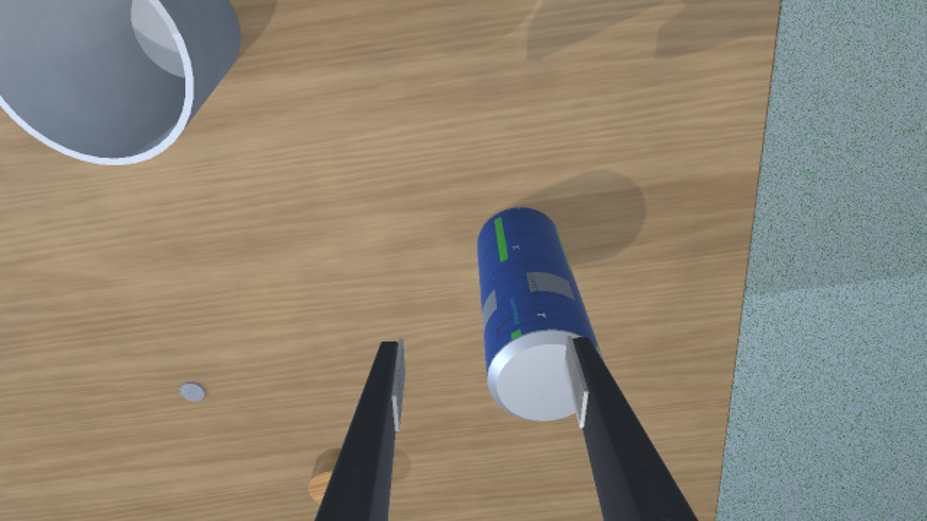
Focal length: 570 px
**Question:** Robot self-check: advance 73 mm in gripper direction; still short of the cup? Write 1 for yes and 0 for no.
**Answer:** 1

**Question:** How far should you strafe to line up with the spot at (54, 174)? A rough figure will do.
**Answer:** left by 247 mm

**Question:** Is the can @ (527, 313) to the gripper's left or to its right?
**Answer:** right

